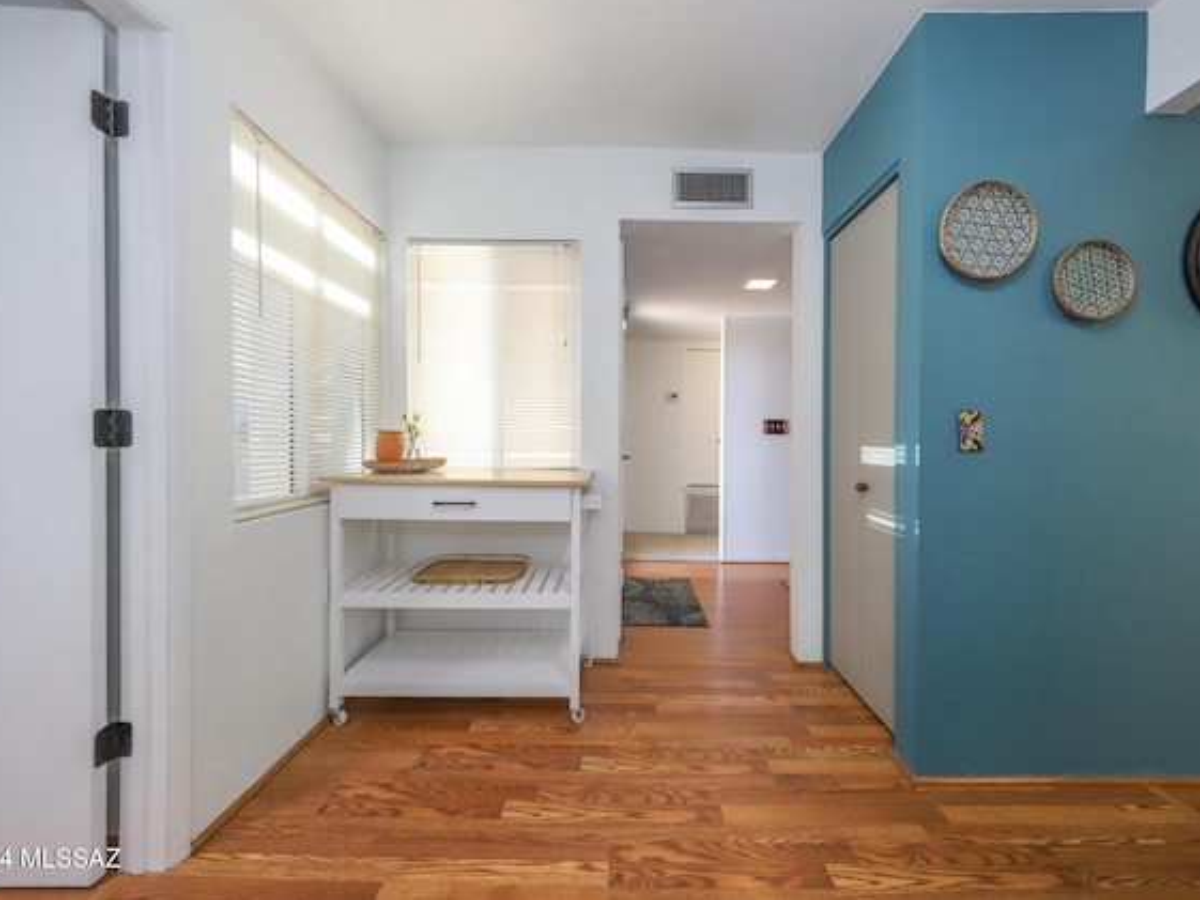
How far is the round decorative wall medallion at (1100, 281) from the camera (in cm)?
183.5
